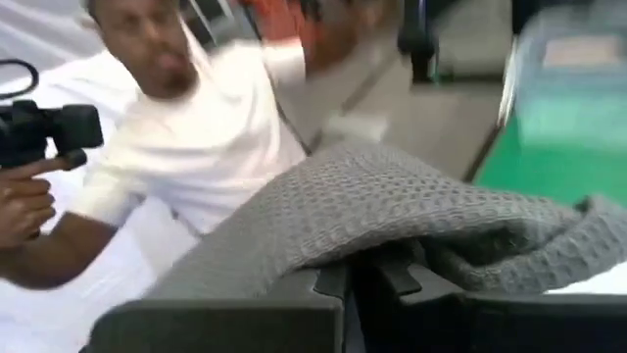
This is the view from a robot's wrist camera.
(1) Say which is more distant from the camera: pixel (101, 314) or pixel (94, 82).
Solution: pixel (101, 314)
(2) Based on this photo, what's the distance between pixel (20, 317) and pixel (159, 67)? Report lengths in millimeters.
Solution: 1516 mm
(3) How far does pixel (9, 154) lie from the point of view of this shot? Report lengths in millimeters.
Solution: 337 mm
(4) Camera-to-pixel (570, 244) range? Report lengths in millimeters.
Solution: 83 mm
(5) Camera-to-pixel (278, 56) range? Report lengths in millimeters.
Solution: 653 mm
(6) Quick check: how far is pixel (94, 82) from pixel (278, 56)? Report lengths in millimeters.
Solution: 730 mm
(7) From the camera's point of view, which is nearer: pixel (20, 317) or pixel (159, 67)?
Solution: pixel (159, 67)
